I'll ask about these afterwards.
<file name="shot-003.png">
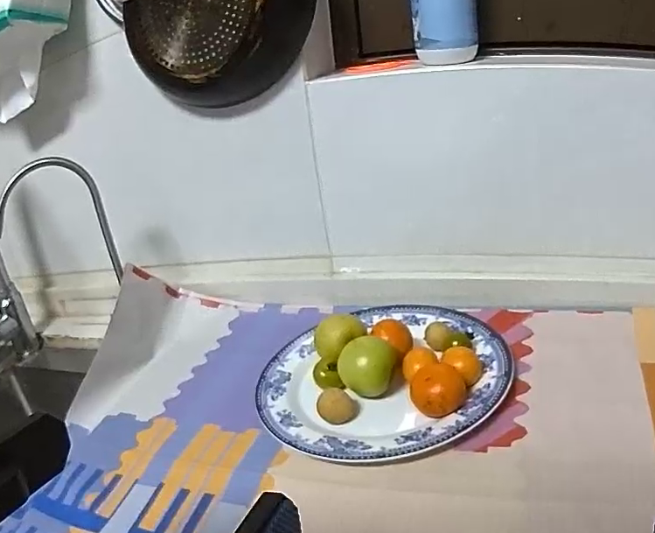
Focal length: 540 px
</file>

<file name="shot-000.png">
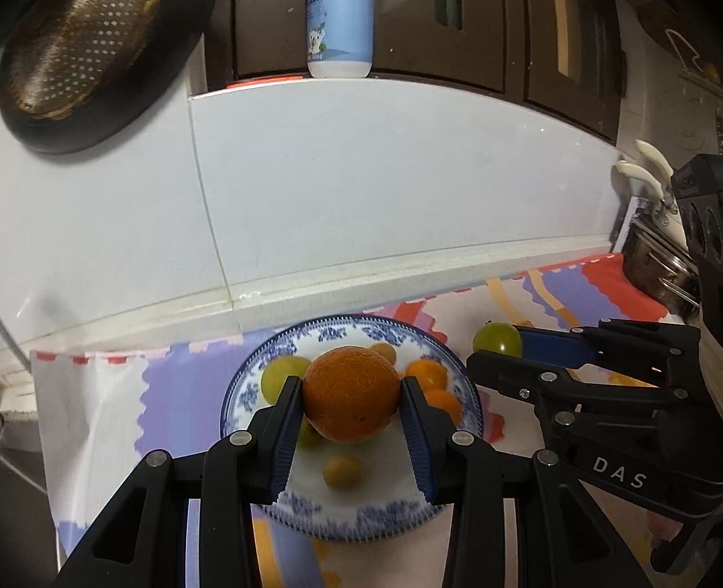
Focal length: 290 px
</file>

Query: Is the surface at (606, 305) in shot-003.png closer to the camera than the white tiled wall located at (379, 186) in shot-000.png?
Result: Nope.
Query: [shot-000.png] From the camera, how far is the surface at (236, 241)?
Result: Around 250 millimetres.
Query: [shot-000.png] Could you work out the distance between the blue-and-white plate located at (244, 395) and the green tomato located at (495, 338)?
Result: Around 203 millimetres.
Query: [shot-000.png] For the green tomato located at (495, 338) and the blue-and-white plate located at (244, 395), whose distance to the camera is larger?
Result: The blue-and-white plate.
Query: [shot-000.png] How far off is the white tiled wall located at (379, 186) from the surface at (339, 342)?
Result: Around 156 millimetres.
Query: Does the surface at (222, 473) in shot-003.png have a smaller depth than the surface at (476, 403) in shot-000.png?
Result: Nope.
